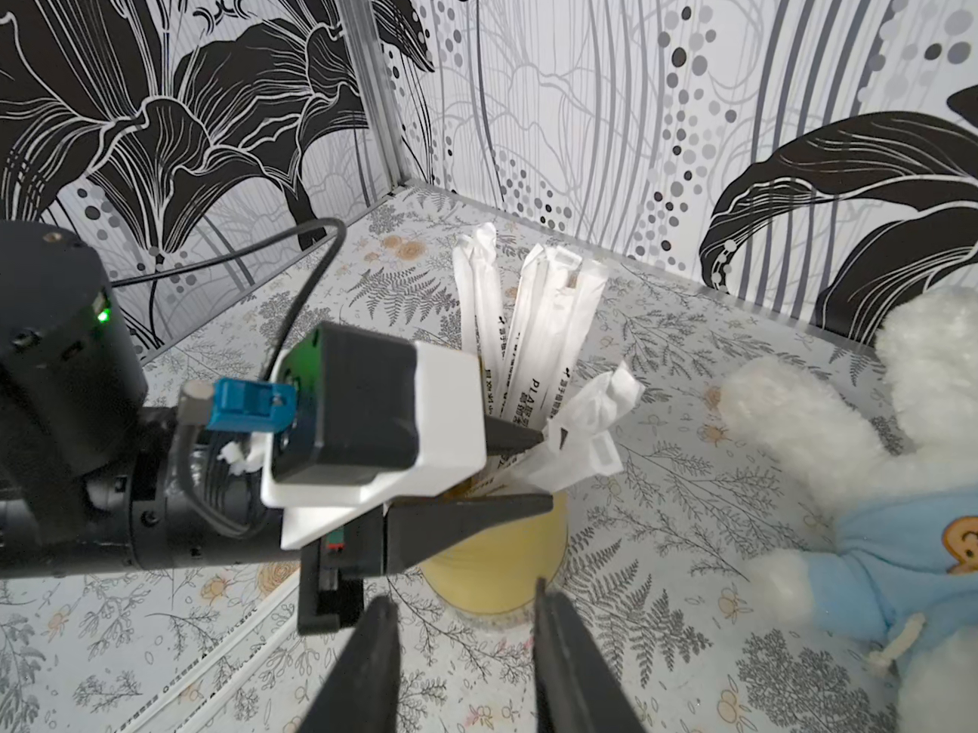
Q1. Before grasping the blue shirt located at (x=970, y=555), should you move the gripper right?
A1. Yes

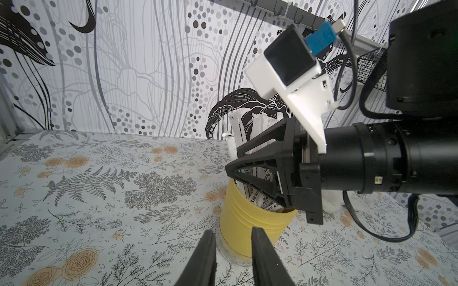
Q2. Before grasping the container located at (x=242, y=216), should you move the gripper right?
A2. Yes

